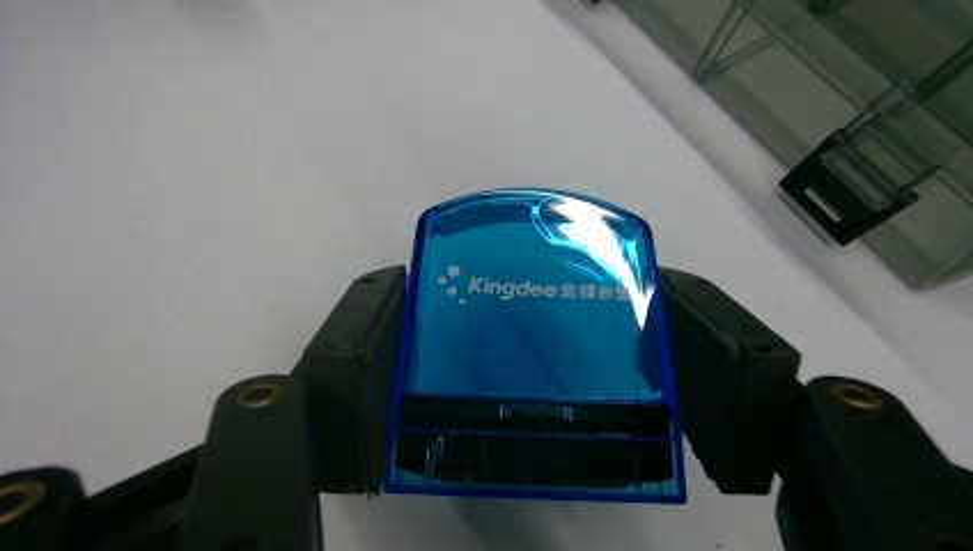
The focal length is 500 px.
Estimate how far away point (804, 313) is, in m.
0.14
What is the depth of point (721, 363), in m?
0.07
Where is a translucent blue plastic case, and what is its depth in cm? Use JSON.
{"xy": [535, 409], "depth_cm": 7.5}
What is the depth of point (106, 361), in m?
0.12
